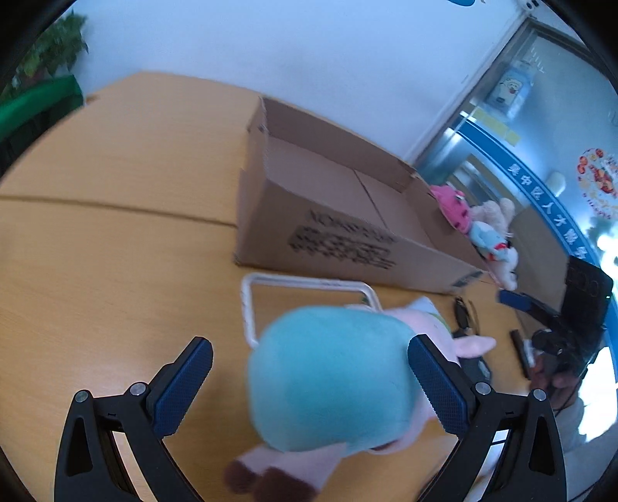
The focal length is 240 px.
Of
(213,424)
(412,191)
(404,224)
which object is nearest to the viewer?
(213,424)

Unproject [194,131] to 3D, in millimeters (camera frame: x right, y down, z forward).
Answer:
(-195, -235, 324)

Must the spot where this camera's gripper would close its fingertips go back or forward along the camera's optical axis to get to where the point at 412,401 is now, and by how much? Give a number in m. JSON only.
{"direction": "back", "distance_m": 0.030}

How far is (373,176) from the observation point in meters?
0.548

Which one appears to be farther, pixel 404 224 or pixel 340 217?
pixel 404 224

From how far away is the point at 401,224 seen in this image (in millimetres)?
450

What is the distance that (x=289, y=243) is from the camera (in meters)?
0.189

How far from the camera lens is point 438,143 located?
1024 millimetres

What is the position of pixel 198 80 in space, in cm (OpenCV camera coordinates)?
(-37.5, -63.8, 55.4)

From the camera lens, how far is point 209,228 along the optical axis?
221mm

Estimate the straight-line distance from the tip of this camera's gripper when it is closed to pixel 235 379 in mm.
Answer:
72

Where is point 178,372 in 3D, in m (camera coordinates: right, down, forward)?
(-0.050, 0.040, 0.075)

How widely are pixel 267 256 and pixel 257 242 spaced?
0.067 feet

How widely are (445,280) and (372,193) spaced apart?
0.247m

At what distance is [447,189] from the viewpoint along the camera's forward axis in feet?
2.448

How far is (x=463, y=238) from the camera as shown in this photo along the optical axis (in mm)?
427

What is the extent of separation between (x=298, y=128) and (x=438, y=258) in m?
0.363

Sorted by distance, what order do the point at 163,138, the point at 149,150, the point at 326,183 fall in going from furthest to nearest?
1. the point at 326,183
2. the point at 163,138
3. the point at 149,150

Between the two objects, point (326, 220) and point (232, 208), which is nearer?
point (326, 220)

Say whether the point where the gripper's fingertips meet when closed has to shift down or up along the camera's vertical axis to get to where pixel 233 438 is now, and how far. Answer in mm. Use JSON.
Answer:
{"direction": "down", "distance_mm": 79}

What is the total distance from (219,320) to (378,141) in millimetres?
1152

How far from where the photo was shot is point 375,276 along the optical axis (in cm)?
26.2

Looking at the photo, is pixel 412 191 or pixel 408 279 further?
pixel 412 191

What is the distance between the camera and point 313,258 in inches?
8.35

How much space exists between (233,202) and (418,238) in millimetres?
379

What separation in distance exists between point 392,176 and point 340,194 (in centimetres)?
25.8

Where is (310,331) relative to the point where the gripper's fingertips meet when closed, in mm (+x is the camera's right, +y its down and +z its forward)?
(1, -3, -15)
